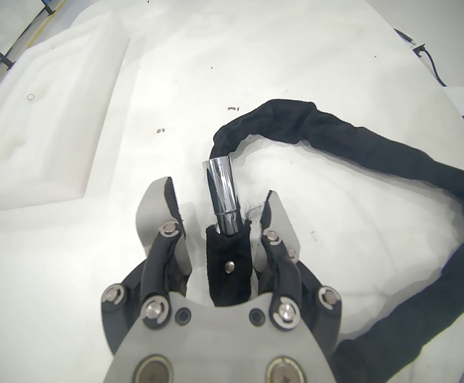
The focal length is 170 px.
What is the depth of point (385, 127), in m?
0.14
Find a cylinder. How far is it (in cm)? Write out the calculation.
Position in the image: (223, 190)
Edge pixels: (215, 157), (233, 234)
Size in pixels = sqrt((233 - 215)**2 + (234 - 157)**2) = 79 px
Physical size ~ 5.0 cm
Depth = focal length * physical size / size in pixels = 170 * 5.0 / 79 = 10.8 cm
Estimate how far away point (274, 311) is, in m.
0.06
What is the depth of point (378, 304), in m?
0.10
